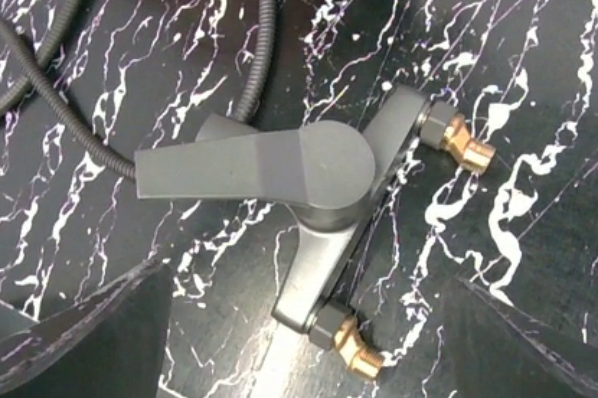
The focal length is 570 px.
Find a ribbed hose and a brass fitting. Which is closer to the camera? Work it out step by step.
Ribbed hose: at (33, 65), depth ≈ 49.7 cm
Brass fitting: at (363, 361), depth ≈ 34.2 cm
Depths: 34.2 < 49.7
Closer to the camera: brass fitting
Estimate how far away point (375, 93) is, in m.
0.404
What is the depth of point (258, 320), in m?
0.389
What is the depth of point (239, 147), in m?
0.288
